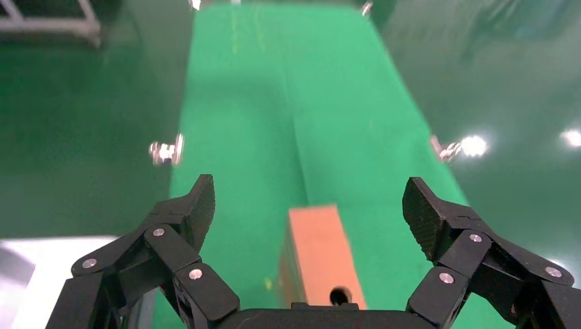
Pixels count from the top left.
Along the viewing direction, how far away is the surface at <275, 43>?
Roughly 95.2 cm from the viewpoint.

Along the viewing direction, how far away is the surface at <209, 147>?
Roughly 69.5 cm from the viewpoint.

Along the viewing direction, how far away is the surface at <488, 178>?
Roughly 65.5 cm from the viewpoint.

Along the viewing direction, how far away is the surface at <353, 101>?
Roughly 79.5 cm from the viewpoint.

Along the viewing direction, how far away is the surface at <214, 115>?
Roughly 75.6 cm from the viewpoint.

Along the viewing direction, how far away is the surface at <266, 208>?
Roughly 60.4 cm from the viewpoint.

